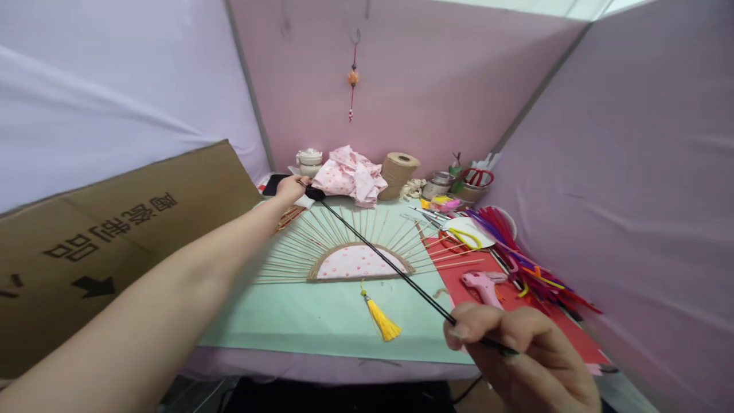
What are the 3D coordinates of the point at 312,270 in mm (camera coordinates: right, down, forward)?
(-91, 171, 359)

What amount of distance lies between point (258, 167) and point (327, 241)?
0.414 m

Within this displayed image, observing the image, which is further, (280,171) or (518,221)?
(280,171)

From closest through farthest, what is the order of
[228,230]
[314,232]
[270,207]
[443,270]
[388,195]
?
[228,230]
[270,207]
[443,270]
[314,232]
[388,195]

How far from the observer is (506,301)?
357mm

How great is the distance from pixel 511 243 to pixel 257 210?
0.606 meters

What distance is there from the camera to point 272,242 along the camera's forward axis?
0.431 m

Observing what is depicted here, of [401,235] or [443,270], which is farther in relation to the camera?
[401,235]

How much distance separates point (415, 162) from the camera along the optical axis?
1.817 ft

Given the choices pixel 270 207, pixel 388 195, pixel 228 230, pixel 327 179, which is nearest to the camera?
pixel 228 230

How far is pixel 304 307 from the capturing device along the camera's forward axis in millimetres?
308

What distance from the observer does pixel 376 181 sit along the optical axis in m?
0.563

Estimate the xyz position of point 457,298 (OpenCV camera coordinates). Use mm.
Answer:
(195, 240, 354)

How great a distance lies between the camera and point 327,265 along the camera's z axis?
0.370 meters

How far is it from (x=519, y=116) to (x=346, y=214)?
24.63 inches

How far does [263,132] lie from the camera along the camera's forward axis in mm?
598

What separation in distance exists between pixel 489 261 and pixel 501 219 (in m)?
0.164

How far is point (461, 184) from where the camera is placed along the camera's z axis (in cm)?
56.2

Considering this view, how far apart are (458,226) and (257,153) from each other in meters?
0.695

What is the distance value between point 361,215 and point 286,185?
25.6 centimetres

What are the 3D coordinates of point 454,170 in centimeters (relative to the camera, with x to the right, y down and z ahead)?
(29.7, -14.5, 55.5)

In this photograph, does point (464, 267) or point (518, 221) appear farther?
point (518, 221)

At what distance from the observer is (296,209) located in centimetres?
54.9
